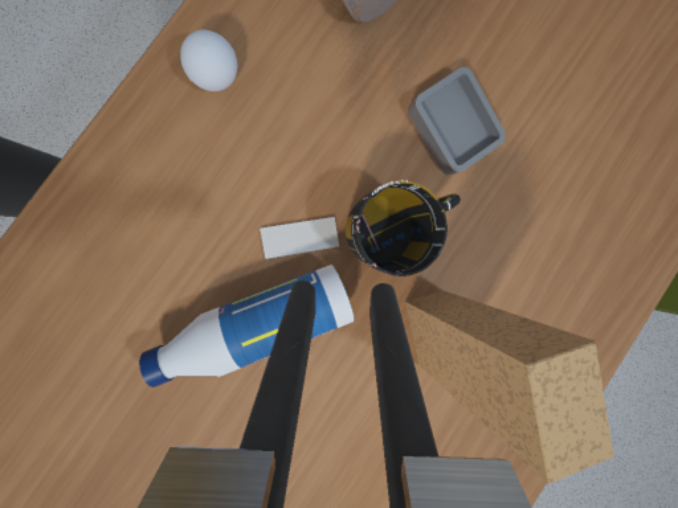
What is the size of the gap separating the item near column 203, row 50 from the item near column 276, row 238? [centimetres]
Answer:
11.9 centimetres
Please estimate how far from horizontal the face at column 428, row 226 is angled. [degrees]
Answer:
87 degrees
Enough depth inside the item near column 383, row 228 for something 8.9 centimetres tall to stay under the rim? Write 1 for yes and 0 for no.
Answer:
0
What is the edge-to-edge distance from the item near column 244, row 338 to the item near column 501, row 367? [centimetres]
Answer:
6.2 centimetres
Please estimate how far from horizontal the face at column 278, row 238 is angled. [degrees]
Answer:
0 degrees
